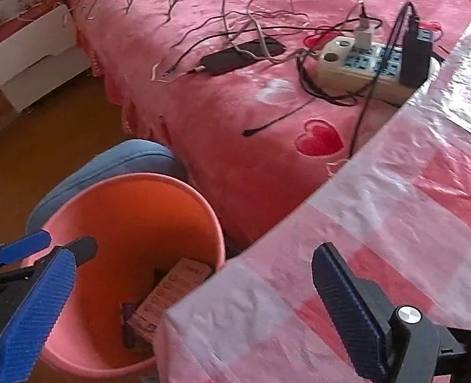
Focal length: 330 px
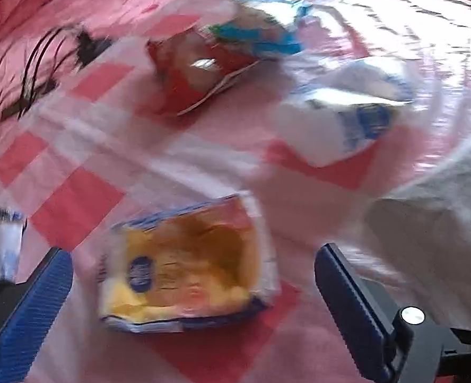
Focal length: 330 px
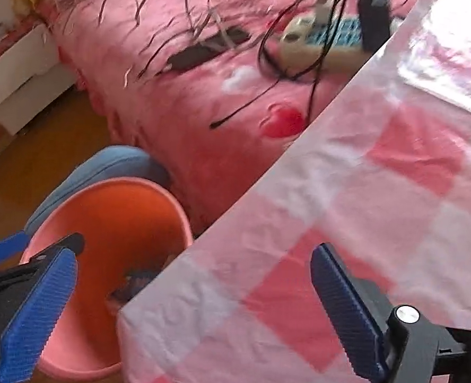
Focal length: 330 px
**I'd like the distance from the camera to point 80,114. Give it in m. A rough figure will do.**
1.42 m

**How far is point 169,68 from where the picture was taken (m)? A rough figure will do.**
0.49 m

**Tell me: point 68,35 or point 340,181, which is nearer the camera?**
point 340,181

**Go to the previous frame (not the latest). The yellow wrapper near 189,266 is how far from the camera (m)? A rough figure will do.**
0.13 m

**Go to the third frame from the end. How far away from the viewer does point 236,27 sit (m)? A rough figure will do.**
0.57 m

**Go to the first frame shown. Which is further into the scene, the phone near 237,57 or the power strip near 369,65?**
the phone

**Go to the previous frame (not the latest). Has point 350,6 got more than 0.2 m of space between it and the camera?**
yes

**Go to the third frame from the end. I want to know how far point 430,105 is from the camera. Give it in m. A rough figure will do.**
0.23 m

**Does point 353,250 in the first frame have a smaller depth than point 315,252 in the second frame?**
no

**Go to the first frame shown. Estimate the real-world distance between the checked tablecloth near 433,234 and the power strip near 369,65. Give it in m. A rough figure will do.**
0.30 m

